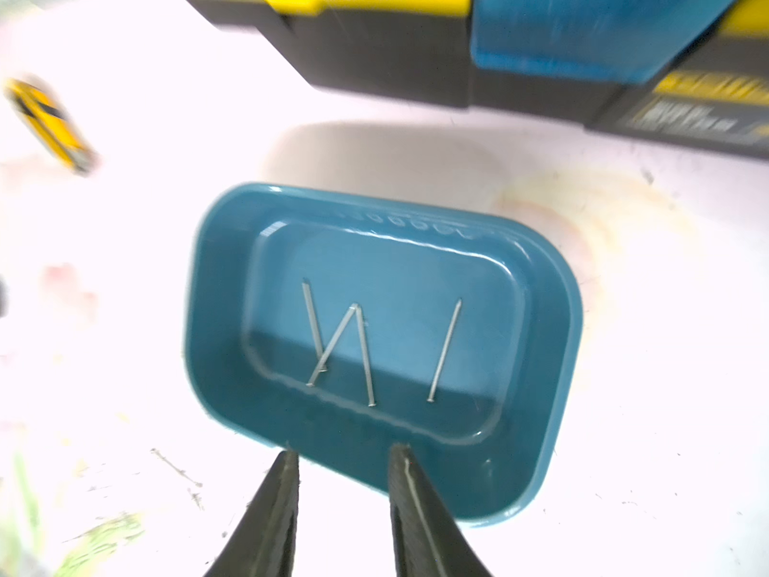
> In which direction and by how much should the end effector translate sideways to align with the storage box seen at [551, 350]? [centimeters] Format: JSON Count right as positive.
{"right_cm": 11.3}
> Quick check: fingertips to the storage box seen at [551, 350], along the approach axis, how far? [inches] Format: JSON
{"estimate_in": 3.1}
